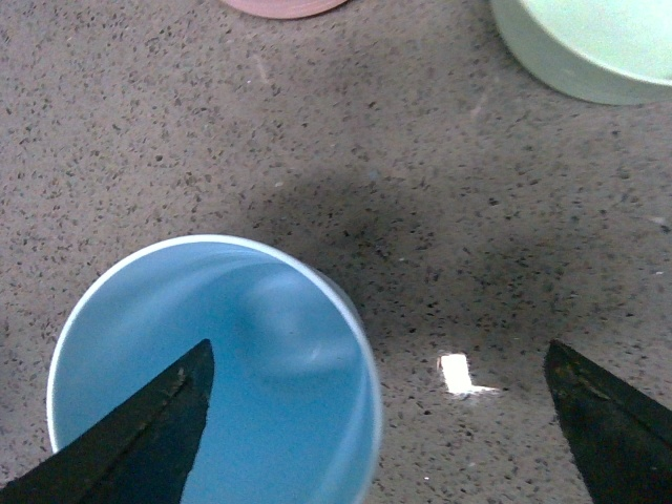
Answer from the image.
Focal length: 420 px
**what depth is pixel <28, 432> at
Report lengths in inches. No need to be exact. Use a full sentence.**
Pixel <28, 432> is at a depth of 7 inches.

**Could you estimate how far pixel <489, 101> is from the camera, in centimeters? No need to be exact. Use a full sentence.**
Along the camera's viewing axis, pixel <489, 101> is 16 centimeters out.

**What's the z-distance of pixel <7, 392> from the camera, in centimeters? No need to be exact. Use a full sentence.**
Pixel <7, 392> appears at a camera distance of 19 centimeters.

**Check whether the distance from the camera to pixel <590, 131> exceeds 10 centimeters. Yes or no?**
Yes.

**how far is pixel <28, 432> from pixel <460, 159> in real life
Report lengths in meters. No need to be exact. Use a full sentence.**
The real-world distance between pixel <460, 159> and pixel <28, 432> is approximately 0.22 meters.

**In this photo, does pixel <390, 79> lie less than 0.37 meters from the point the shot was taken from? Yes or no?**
Yes.

